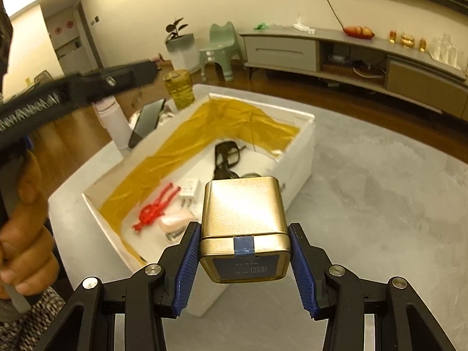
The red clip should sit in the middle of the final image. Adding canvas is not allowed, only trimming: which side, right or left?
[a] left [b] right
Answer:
b
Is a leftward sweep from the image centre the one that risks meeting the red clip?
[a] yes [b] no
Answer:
a
